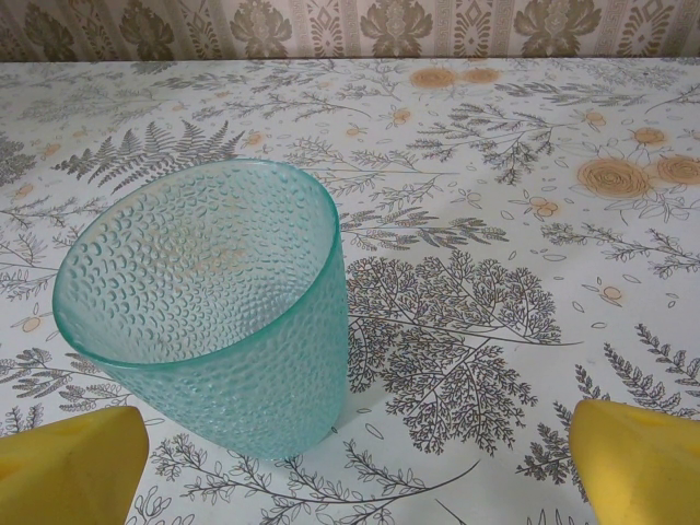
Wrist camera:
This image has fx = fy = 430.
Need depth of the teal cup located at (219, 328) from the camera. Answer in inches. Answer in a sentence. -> The camera sees the teal cup located at (219, 328) at a depth of 7.0 in.
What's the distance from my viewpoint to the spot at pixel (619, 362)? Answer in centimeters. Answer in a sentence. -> From the viewpoint of this photo, the spot at pixel (619, 362) is 18.1 cm away.
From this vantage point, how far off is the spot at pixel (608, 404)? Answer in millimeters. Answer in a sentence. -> The range from the camera to the spot at pixel (608, 404) is 84 mm.
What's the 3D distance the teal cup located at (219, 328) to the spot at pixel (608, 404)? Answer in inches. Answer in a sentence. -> The real-world distance between the teal cup located at (219, 328) and the spot at pixel (608, 404) is approximately 5.6 in.
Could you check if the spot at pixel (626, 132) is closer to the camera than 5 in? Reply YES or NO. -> NO.
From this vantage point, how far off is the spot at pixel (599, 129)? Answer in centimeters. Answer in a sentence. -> Looking through the camera, the spot at pixel (599, 129) is about 29.5 cm away.
